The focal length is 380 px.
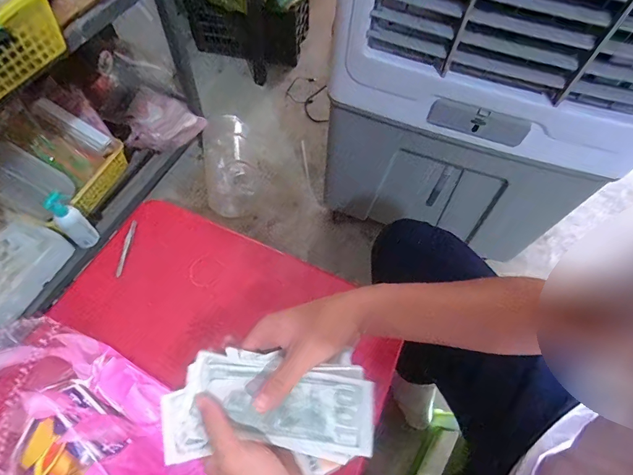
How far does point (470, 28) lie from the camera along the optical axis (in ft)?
1.84

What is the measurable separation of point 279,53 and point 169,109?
0.50 metres

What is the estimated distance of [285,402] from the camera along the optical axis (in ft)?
1.10

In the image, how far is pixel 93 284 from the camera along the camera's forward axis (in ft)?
1.63

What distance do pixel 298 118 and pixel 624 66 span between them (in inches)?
38.30

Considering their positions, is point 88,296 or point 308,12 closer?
point 88,296

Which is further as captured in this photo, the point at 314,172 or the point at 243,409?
the point at 314,172

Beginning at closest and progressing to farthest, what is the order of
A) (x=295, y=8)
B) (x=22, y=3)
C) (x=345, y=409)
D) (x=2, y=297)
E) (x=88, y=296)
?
(x=345, y=409) → (x=88, y=296) → (x=22, y=3) → (x=2, y=297) → (x=295, y=8)

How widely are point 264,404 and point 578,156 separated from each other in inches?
27.83

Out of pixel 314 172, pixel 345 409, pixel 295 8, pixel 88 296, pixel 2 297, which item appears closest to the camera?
pixel 345 409

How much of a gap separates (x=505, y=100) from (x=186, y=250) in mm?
565

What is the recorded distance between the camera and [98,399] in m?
0.41

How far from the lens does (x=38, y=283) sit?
86.6cm

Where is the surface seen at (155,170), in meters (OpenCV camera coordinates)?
(-0.488, -0.203, 1.141)

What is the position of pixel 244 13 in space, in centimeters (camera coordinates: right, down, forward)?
(-24.6, -76.4, 128.2)

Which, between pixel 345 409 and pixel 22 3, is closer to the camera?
pixel 345 409

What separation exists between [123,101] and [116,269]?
712 millimetres

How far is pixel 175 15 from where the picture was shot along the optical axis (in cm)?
141.4

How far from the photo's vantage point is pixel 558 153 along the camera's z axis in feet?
2.27

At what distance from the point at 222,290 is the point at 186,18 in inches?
52.52

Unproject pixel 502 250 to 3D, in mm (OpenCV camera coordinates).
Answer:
(519, 35, 1051)

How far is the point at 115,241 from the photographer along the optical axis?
0.54 m

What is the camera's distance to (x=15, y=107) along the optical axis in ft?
2.80
